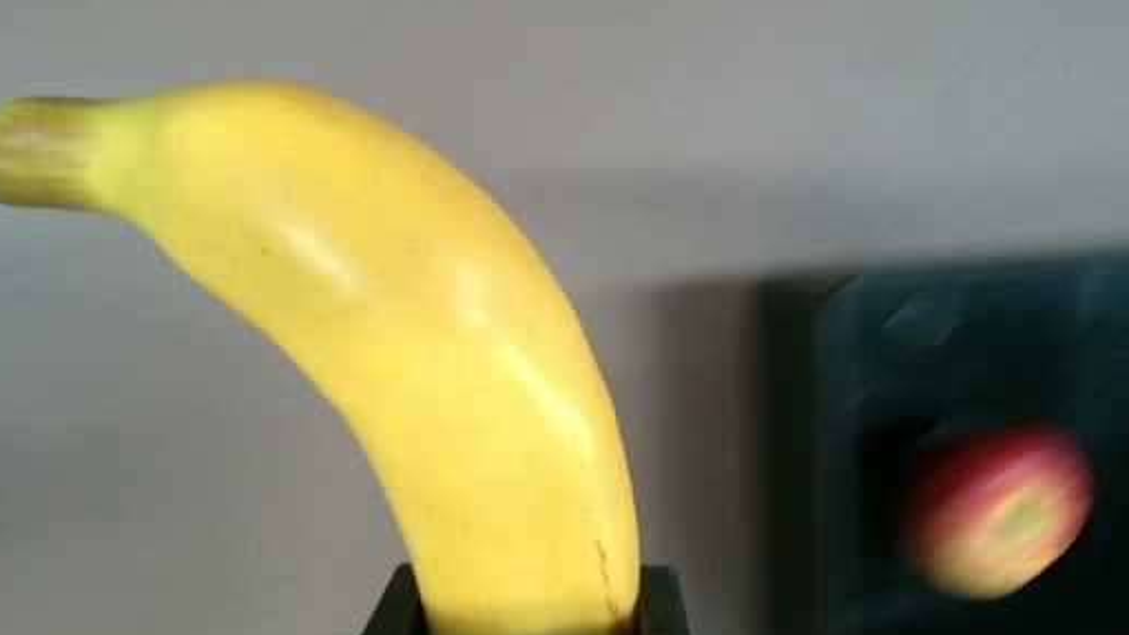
Camera distance of the apple at x=995, y=503?
a: 156.2 centimeters
b: 37.1 centimeters
c: 76.1 centimeters
d: 320.7 centimeters
Answer: b
Am I right that the apple at x=995, y=503 is wider than 4.3 centimeters?
a: No
b: Yes
Answer: b
What depth does the camera see the banana at x=302, y=209 at?
a: 22.0 centimeters
b: 11.5 centimeters
c: 6.0 centimeters
Answer: b
